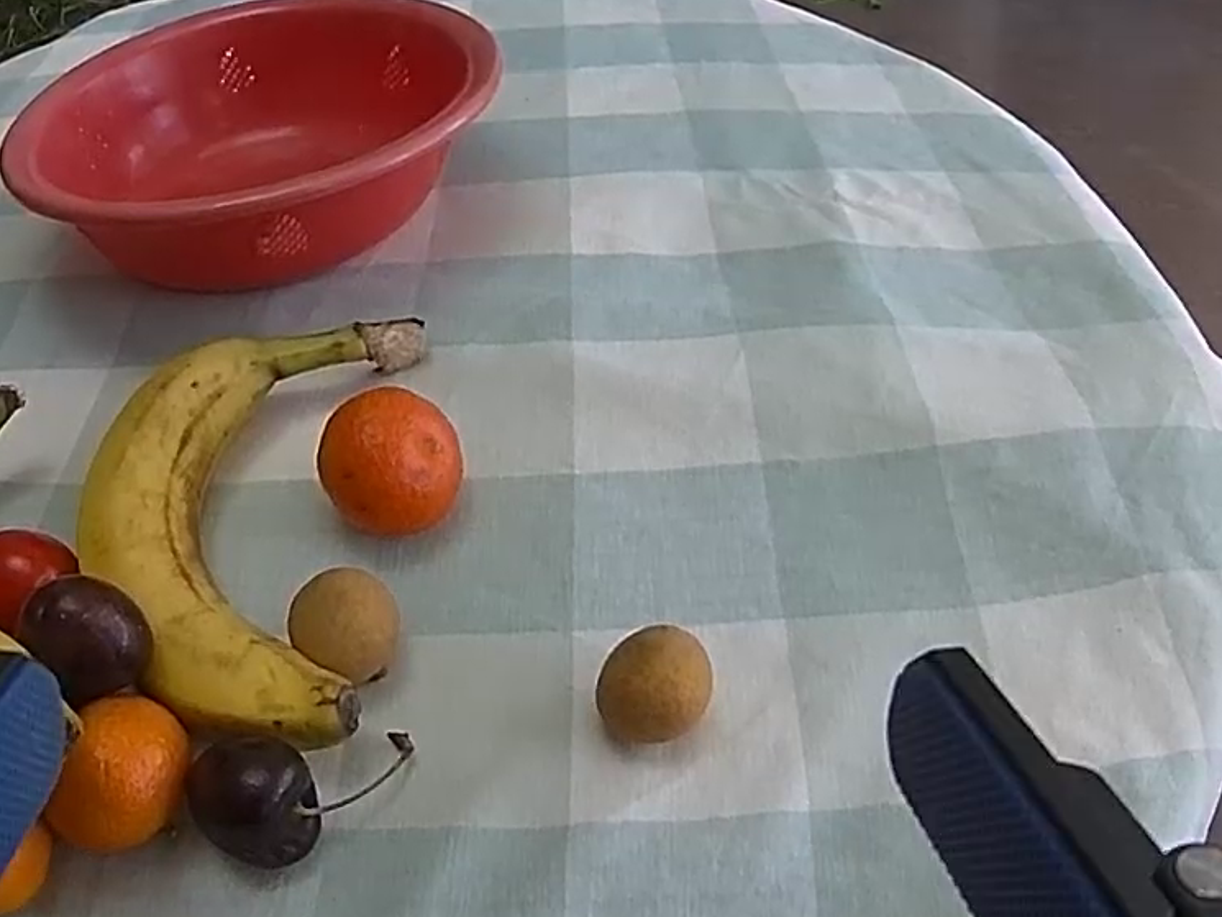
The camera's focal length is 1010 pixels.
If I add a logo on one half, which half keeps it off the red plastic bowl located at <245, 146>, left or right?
Right.
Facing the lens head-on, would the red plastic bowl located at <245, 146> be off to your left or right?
Right.
